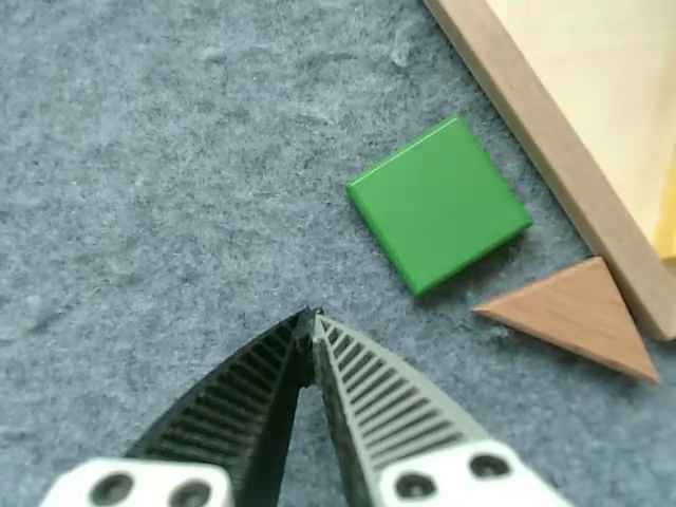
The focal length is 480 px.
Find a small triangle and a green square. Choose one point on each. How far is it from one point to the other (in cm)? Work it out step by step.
Small triangle: pixel (576, 316), depth ≈ 11.7 cm
Green square: pixel (437, 202), depth ≈ 12.2 cm
Offset in the image plane ≈ 4.3 cm
Depth offset = 12.2 − 11.7 = 0.5 cm
Straight-line distance = √(offset in the image plane² + depth offset²) = √(4.3² + 0.5²) = 4.3 cm
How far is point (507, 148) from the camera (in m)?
0.13
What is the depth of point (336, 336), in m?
0.12
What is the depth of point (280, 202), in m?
0.14
